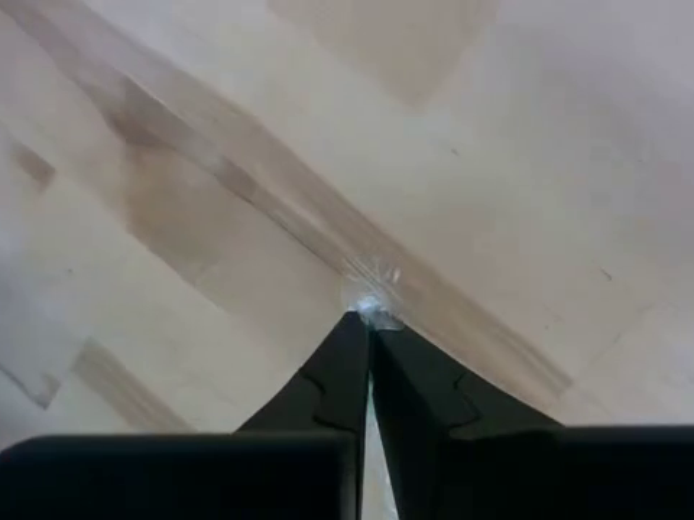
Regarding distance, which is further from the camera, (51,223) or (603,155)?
(51,223)

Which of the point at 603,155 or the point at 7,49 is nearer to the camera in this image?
the point at 603,155

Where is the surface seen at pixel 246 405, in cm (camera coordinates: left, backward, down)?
(3.5, -16.3, 5.1)

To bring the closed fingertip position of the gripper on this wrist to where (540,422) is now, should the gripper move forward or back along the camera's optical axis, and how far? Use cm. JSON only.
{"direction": "back", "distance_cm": 4.7}

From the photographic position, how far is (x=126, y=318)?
0.556 ft

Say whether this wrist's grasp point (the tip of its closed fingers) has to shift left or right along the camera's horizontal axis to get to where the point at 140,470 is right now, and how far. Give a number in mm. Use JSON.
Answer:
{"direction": "left", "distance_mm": 23}

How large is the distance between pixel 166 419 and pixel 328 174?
4.28 inches

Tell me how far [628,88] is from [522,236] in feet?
0.149

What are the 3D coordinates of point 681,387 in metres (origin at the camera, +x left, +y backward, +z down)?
(-0.092, -0.131, 0.035)

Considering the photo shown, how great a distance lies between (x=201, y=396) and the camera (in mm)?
167

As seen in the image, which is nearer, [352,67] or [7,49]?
[352,67]

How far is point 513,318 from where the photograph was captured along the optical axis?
138 mm

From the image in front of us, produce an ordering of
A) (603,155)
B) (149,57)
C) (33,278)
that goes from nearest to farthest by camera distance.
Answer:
(603,155)
(149,57)
(33,278)

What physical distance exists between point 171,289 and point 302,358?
0.052 meters

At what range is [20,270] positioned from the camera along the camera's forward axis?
0.178 meters

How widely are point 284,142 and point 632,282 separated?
107 millimetres

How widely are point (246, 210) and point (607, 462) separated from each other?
0.430ft

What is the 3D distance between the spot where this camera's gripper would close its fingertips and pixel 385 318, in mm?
37

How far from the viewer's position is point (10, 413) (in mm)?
190

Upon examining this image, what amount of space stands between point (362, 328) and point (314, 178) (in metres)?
0.063

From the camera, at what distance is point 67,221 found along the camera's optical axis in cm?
16.9

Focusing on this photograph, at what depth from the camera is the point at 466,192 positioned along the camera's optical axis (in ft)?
0.446

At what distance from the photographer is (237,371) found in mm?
162

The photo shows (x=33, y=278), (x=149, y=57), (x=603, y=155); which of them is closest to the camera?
(x=603, y=155)

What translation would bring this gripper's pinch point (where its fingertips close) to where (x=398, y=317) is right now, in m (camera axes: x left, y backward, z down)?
(-0.009, -0.037, 0.000)

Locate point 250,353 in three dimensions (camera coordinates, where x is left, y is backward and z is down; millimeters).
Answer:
(33, -160, 32)

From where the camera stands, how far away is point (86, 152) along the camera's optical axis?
16.3 centimetres
